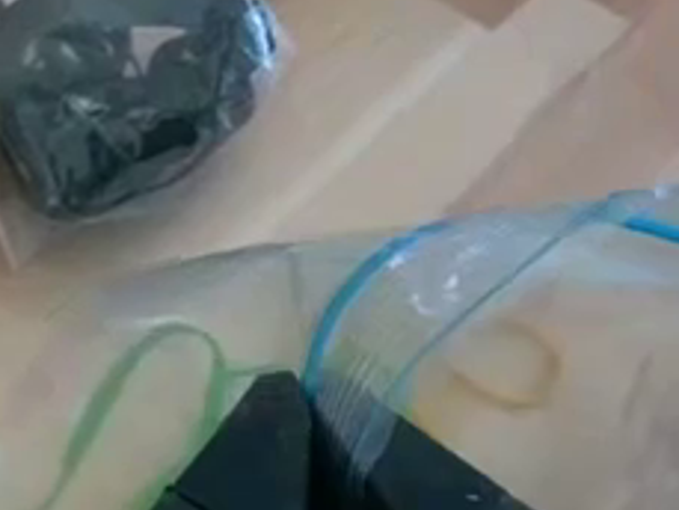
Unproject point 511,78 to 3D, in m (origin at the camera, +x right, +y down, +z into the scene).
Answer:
(0.067, -0.071, 0.400)

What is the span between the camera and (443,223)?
1.127 feet

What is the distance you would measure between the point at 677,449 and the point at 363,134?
0.491ft

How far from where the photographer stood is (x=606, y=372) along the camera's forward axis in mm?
326

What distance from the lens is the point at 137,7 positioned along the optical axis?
307 millimetres

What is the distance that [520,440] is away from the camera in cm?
30.4

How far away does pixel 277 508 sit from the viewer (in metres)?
0.07

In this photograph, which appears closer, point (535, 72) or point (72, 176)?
point (72, 176)

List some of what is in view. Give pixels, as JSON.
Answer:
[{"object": "clear bag", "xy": [627, 383]}]

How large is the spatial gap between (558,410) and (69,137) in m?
0.17

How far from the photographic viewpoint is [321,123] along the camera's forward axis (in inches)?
14.31

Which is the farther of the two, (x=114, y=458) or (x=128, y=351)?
(x=128, y=351)

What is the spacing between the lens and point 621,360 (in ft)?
1.08

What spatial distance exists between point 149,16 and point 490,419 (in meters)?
0.17

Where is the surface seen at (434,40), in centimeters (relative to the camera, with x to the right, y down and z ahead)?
(3.7, -8.8, 40.4)

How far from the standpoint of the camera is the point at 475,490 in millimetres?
78

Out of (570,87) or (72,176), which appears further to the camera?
(570,87)

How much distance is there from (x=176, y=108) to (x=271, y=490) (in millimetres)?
236
